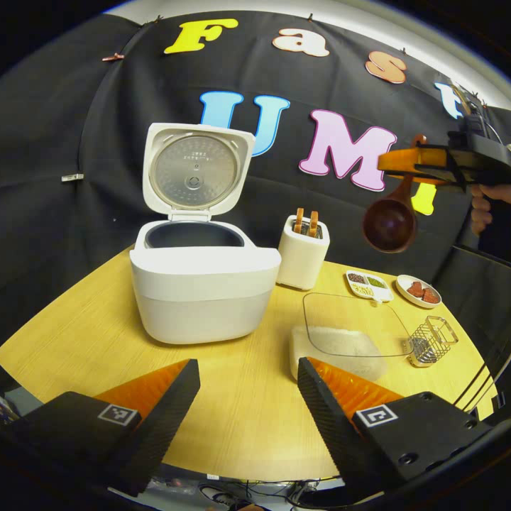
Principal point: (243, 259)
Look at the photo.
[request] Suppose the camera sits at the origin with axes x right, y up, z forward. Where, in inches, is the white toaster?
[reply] 5.4, 1.0, 20.9
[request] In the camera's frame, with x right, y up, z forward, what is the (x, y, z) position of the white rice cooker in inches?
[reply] -2.3, -1.8, 11.4
